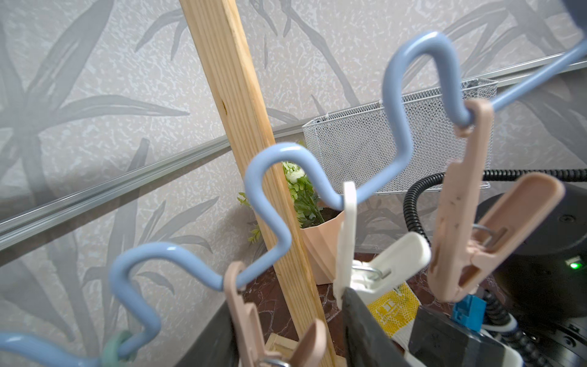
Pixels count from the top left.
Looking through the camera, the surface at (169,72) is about 50.1 cm away.
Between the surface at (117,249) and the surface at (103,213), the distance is 6.8 cm.
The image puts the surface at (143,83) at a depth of 44.6 cm.
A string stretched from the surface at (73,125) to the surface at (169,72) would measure 23.6 cm.
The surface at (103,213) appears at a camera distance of 37.0 cm.
